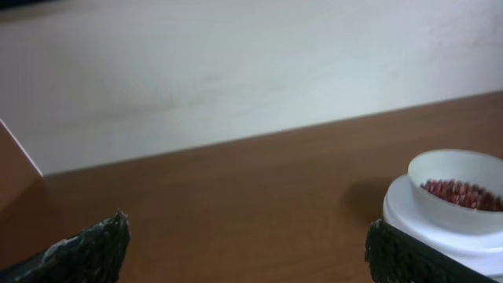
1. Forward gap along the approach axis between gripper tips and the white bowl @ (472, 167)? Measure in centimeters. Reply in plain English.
Ignoring sideways offset, the white bowl @ (472, 167) is ahead of the fingertips along the tool axis by 21.8 cm.
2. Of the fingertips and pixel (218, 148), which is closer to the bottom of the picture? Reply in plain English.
The fingertips are closer to the bottom edge than pixel (218, 148).
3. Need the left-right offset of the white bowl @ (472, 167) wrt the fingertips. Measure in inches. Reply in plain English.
To line the gripper up with the white bowl @ (472, 167), it needs to move 11.6 in right.
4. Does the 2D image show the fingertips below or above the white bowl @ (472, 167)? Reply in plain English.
The fingertips appear below the white bowl @ (472, 167) in the 2D image.
